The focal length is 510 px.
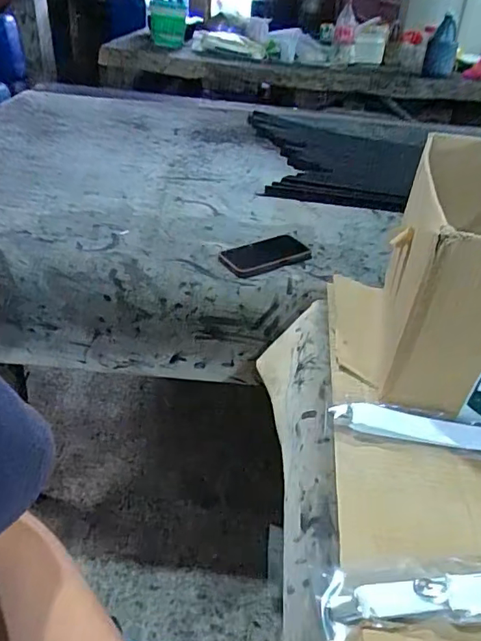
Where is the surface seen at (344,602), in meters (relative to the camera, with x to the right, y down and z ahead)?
(0.088, 0.238, 0.432)

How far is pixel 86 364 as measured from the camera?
93.5cm

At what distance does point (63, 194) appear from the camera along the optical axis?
104.5cm

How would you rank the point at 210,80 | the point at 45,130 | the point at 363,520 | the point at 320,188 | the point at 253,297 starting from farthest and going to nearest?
the point at 210,80
the point at 45,130
the point at 320,188
the point at 253,297
the point at 363,520

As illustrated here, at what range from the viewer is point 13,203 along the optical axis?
997 mm

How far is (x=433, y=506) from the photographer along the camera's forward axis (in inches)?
20.37

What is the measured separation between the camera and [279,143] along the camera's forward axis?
4.831 feet

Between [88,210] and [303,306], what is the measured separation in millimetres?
475

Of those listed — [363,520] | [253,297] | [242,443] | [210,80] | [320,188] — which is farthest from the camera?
[210,80]

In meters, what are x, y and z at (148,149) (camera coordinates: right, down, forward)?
(-0.242, -0.451, 1.345)

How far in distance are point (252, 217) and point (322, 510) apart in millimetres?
688

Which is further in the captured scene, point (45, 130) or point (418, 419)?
point (45, 130)

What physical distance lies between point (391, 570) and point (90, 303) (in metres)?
0.609

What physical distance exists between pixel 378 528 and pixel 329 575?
3.07 inches

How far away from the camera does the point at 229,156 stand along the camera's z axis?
1333mm

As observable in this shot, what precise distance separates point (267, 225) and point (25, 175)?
540mm

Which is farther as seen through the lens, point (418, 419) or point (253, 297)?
point (253, 297)

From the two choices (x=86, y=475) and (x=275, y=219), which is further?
(x=86, y=475)

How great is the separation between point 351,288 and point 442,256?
324 mm

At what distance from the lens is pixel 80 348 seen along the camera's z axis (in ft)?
2.991

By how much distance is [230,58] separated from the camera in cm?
264.8

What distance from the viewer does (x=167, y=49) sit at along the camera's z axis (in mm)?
2583

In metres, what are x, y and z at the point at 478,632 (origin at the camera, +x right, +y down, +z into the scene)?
(0.198, 0.260, 0.424)
